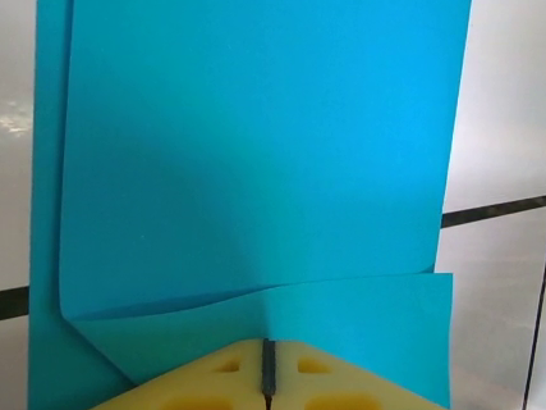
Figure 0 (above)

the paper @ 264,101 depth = 3.4 inches.
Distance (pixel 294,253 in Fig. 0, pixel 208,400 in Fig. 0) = 1.3 inches.
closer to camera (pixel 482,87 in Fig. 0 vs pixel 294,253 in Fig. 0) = Pixel 294,253 in Fig. 0.
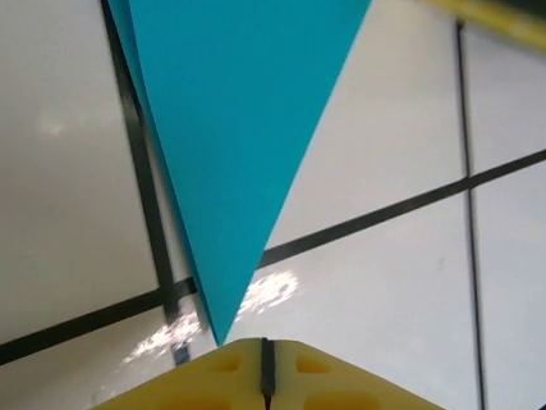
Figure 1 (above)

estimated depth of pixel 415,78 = 5.5 inches.
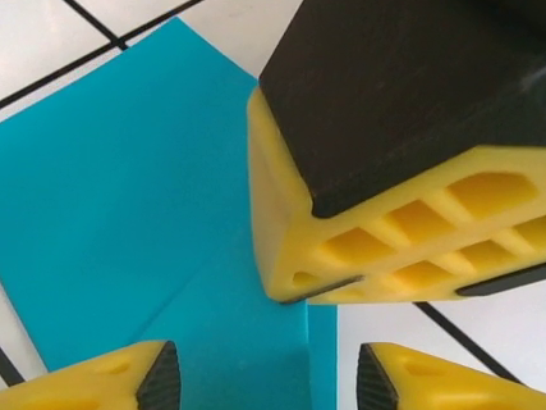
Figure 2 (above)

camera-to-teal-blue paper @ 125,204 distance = 6.5 inches.
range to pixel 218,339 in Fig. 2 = 5.5 inches.
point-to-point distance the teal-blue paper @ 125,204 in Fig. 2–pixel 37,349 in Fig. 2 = 2.0 inches.
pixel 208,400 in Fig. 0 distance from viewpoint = 2.8 inches.
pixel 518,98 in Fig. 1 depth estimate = 6.5 inches.
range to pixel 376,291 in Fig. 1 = 5.6 inches.
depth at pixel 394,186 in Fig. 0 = 4.5 inches.
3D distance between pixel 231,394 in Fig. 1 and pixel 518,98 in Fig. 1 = 5.6 inches.
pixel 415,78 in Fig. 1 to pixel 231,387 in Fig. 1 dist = 4.0 inches.
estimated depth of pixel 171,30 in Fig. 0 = 2.8 inches.
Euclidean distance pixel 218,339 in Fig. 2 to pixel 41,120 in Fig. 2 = 4.0 inches.
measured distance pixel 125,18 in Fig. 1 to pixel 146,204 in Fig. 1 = 1.5 inches.
